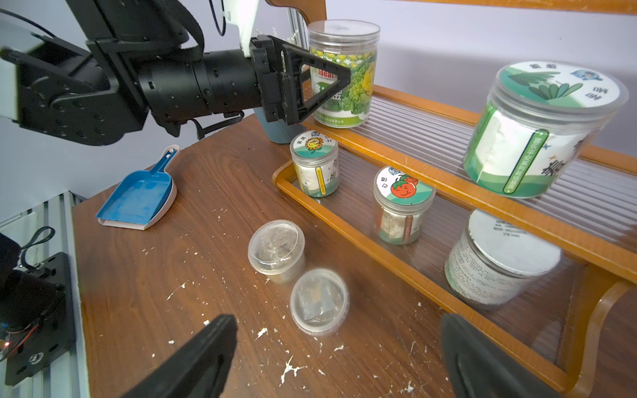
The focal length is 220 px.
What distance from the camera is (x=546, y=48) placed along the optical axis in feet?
1.110

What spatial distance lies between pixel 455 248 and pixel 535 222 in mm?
102

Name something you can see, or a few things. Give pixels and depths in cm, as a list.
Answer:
- grey-lidded jar [500, 266]: 21.9 cm
- tomato-lidded jar [401, 207]: 30.0 cm
- sunflower-lidded jar [314, 168]: 38.9 cm

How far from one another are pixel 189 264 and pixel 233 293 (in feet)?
0.353

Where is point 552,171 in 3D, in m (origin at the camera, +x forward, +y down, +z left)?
(0.188, -0.023, -0.188)

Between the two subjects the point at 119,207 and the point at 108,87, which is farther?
the point at 119,207

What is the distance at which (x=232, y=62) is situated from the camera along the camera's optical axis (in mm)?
221

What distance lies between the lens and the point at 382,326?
11.88 inches

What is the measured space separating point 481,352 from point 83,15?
313 millimetres

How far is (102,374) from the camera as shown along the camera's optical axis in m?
0.296

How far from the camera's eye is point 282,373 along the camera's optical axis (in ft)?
0.913

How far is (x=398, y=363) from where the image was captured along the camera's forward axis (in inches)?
10.77

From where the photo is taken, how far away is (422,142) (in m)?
0.290

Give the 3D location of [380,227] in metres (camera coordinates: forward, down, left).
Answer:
(0.350, 0.039, -0.081)

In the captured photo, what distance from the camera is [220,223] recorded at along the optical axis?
44.4 cm

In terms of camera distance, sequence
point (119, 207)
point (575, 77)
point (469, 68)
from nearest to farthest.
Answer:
point (575, 77) < point (469, 68) < point (119, 207)

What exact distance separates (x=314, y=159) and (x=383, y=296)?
0.228 meters

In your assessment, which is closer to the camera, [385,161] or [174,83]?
[174,83]
